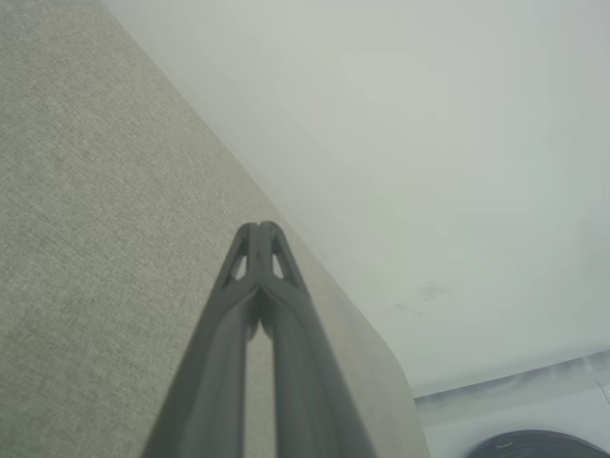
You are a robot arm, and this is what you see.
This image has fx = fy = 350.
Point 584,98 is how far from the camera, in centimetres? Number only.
59.6

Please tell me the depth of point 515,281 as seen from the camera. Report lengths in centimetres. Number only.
87.0

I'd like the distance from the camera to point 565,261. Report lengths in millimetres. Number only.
831

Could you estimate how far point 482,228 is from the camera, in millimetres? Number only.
766

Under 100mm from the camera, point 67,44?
Nope

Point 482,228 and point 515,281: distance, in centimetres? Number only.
20.3

